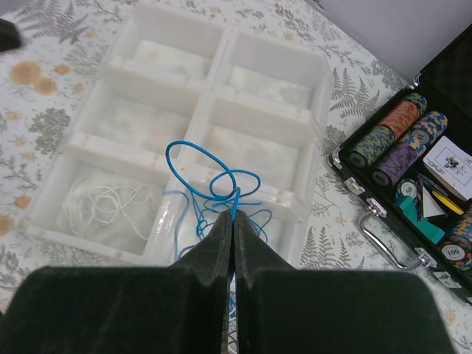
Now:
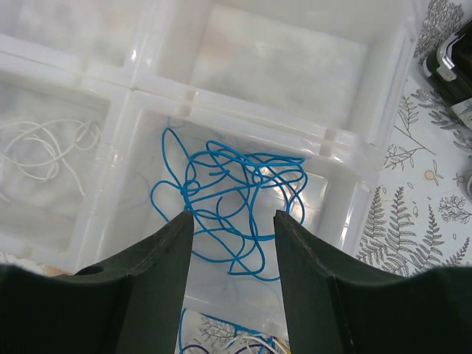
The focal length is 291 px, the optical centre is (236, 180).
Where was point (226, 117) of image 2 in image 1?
[229, 184]
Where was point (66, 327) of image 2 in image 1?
on the gripper
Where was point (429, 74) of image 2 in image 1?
[331, 165]
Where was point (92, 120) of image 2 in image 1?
[140, 187]
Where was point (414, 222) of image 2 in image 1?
[332, 247]
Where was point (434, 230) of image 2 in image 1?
[344, 252]
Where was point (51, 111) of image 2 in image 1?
[114, 181]
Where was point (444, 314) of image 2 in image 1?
on the gripper
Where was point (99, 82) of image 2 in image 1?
[165, 165]
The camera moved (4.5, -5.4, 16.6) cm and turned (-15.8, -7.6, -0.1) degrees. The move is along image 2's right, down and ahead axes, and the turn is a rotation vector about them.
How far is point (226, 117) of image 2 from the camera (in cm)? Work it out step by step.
Match in image 1: (229, 184)
Lens distortion: small
Corrected for the turn = (229, 184) rotated by (15.8, 7.6, 0.1) degrees = (268, 102)
Shift in x = 268 - 226 = 42 px
Pixels from centre = 268 - 236 = 32 px
Depth = (focal length * move right - pixels from centre * move ahead) / shift = (291 * 4.5 - 32 * 16.6) / 42 = (1309.5 - 531.2) / 42 = 778.3 / 42 = 18.5 cm
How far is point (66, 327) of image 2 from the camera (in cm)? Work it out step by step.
Match in image 1: it moves with the camera, so can't triangulate
Depth by eye ~ 4.5 cm
